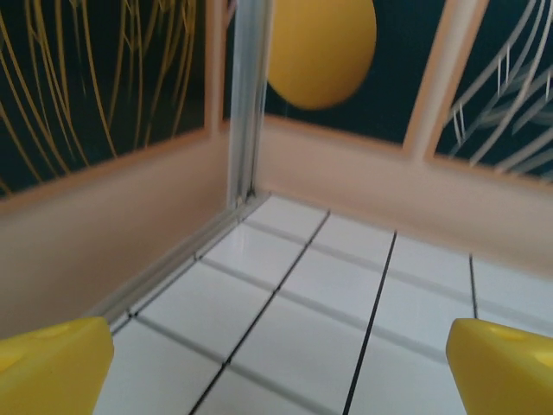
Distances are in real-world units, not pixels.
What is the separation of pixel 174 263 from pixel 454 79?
1.306 ft

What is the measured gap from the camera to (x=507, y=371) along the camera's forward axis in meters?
0.071

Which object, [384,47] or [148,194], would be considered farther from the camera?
[384,47]

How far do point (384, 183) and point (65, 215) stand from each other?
0.402 m

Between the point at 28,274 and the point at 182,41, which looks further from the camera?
the point at 182,41

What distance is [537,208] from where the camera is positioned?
42.9 centimetres

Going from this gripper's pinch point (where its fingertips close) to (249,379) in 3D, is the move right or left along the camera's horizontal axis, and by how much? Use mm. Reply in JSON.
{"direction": "left", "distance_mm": 22}

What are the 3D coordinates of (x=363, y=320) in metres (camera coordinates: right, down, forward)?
(0.088, 0.110, 0.337)

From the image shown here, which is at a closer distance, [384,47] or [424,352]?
[424,352]

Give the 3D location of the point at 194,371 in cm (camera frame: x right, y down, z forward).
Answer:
(-6.4, 12.8, 27.0)

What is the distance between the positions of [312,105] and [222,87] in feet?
0.431

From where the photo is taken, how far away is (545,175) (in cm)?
41.2

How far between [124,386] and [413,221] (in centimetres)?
41.8

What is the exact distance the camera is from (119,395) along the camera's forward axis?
0.246 meters

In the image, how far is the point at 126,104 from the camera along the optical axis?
0.335 m

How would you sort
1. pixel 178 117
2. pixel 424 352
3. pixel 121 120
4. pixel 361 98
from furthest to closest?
pixel 361 98 > pixel 178 117 > pixel 121 120 > pixel 424 352

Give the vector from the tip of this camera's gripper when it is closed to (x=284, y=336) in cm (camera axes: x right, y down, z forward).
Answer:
(0.7, 8.1, 21.5)

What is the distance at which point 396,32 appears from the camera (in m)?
0.420

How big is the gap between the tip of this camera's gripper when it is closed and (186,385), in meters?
0.205

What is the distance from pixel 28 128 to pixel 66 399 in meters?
0.250

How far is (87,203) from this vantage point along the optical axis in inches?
12.46

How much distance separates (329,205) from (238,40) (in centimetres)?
27.3

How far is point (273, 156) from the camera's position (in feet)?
1.829

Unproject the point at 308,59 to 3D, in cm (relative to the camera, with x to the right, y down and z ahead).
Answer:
(4.8, -21.0, 47.7)

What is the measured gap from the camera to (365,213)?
526 mm

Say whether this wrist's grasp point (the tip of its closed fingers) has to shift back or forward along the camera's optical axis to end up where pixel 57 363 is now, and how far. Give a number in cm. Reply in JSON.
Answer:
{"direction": "back", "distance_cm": 2.1}

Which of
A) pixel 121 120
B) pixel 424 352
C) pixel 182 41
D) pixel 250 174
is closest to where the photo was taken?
pixel 424 352
